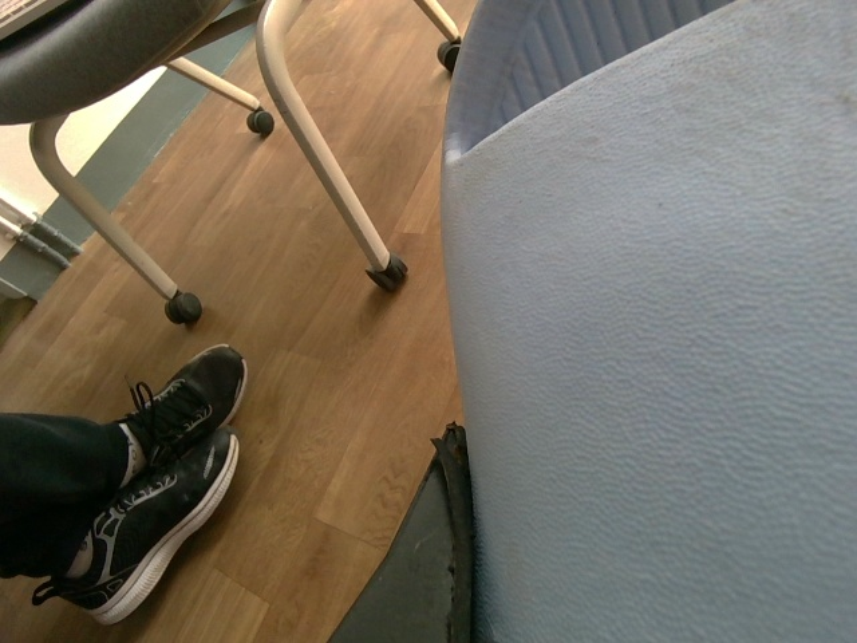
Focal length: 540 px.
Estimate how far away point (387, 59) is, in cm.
118.4
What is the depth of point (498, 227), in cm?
7.3
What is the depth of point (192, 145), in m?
1.41
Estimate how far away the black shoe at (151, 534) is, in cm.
62.9
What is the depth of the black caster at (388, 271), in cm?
75.6
